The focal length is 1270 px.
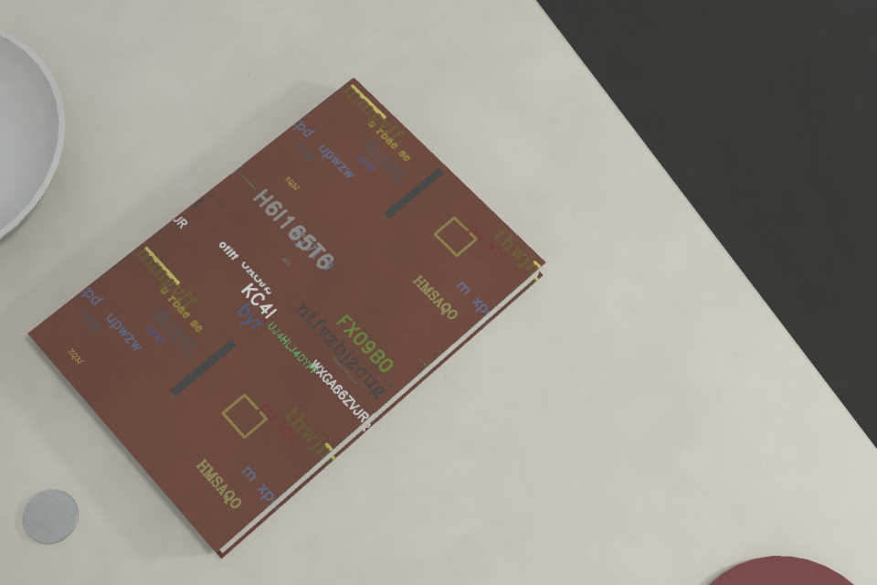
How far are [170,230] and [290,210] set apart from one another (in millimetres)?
57

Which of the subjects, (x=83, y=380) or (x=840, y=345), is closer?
(x=83, y=380)

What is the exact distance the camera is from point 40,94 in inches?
24.61

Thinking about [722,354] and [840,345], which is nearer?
[722,354]

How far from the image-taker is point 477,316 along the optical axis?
1.927 feet

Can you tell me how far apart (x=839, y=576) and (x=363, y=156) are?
11.45 inches

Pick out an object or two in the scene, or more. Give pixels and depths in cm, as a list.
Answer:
- coin [50,516]: 56.7 cm

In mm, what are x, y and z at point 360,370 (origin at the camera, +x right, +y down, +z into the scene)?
(-35, 35, 578)

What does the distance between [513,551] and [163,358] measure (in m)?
0.180

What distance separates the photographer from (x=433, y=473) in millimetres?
577

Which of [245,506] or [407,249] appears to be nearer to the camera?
[245,506]

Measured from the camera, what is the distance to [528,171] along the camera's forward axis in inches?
24.94

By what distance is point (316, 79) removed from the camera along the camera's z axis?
65.2cm

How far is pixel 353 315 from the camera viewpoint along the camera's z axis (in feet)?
1.927

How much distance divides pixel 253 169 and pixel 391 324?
0.104 metres

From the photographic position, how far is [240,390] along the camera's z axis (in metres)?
0.574

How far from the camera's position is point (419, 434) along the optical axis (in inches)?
22.98

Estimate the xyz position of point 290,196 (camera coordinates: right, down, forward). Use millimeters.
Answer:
(-71, -46, 610)
